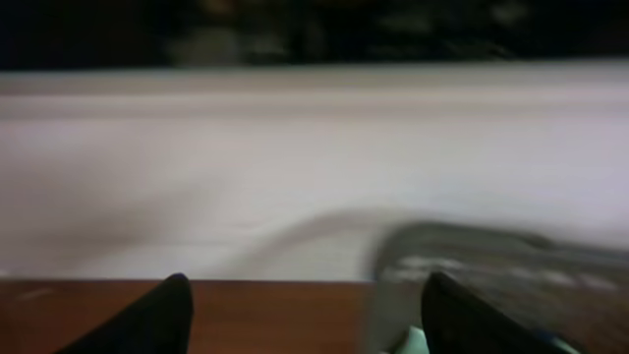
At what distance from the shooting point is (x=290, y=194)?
428 mm

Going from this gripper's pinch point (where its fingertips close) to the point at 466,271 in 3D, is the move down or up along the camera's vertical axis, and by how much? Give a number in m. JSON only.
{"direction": "down", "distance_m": 0.070}

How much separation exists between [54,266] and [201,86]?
0.520 metres

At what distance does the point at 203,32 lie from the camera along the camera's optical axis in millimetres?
297

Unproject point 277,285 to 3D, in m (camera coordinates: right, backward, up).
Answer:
(-0.071, -0.588, -0.198)

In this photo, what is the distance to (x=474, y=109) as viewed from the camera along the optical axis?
1.092ft

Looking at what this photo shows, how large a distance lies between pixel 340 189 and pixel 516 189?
0.225 meters

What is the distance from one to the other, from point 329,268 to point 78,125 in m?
0.414

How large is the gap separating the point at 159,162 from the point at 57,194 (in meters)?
0.181

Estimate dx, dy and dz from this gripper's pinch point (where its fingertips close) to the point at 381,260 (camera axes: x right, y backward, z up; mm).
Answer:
(69, -234, -51)

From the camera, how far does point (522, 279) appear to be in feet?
1.142

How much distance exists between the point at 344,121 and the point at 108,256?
48.8 cm

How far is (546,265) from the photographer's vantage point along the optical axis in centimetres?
32.7

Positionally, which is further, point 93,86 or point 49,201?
point 49,201

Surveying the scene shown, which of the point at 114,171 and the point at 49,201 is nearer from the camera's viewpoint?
the point at 114,171

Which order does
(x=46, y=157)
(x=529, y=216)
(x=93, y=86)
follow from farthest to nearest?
(x=529, y=216) → (x=46, y=157) → (x=93, y=86)

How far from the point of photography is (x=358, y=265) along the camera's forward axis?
1.779 ft

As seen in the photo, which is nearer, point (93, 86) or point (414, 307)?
point (93, 86)

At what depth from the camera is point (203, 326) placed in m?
0.537

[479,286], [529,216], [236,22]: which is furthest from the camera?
[529,216]

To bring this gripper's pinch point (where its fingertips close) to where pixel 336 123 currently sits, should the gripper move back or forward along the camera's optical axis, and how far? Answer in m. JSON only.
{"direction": "forward", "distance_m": 0.255}

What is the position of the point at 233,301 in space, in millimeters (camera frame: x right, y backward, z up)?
(-148, -568, -220)

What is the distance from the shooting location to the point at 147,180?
421mm

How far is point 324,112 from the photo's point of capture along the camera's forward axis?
341mm

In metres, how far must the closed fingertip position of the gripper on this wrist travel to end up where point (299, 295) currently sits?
0.510

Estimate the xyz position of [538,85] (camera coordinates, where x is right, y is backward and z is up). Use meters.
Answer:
(0.218, -0.311, 0.092)

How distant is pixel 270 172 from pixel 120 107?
18.1 centimetres
